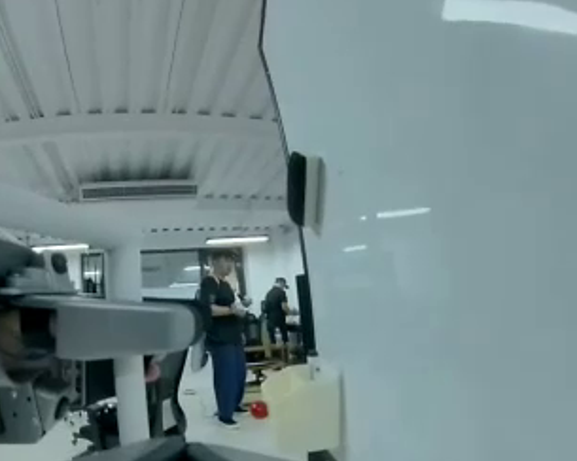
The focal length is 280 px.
What distance is the bin located at (311, 407) from the camera at? Tell me briefly.
Roughly 0.36 meters from the viewpoint.
What is the Euclidean distance between the bin located at (311, 407) and the point at (263, 225)? Tell me briefly.
approx 4.45 meters
How far back from the lens is the point at (137, 150)? Tell me briefly.
The depth is 2.76 meters.
